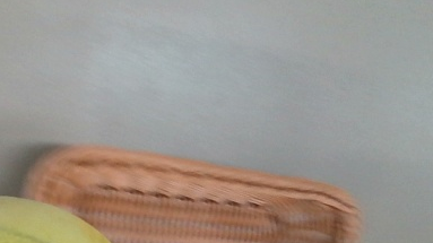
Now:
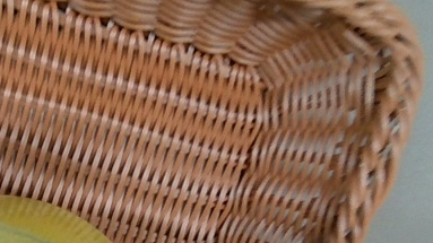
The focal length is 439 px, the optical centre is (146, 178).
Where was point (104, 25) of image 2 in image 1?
[178, 195]
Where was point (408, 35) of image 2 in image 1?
[351, 199]
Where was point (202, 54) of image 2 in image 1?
[234, 200]
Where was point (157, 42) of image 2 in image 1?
[209, 199]
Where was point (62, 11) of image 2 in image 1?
[153, 192]
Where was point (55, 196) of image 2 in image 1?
out of view
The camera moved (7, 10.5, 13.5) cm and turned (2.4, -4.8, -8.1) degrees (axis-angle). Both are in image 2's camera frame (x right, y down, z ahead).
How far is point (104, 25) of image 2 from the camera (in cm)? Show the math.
Same point in image 1: (178, 195)
Lens distortion: small
Corrected for the turn = (178, 195) rotated by (-2.4, 4.8, 8.1) degrees = (211, 221)
Shift in y = 221 - 25 = 196 px
Pixels from centre = 221 - 178 = 43 px
Depth = (focal length * move down - pixels from centre * move ahead) / shift = (439 * 10.5 - 43 * 13.5) / 196 = (4609.5 - 580.5) / 196 = 4029 / 196 = 20.6 cm
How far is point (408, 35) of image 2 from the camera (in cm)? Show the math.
Same point in image 1: (351, 199)
Lens distortion: small
Corrected for the turn = (351, 199) rotated by (-2.4, 4.8, 8.1) degrees = (392, 252)
Shift in y = 252 - 35 = 217 px
Pixels from centre = 252 - 178 = 74 px
Depth = (focal length * move down - pixels from centre * move ahead) / shift = (439 * 10.5 - 74 * 13.5) / 217 = (4609.5 - 999) / 217 = 3610.5 / 217 = 16.6 cm
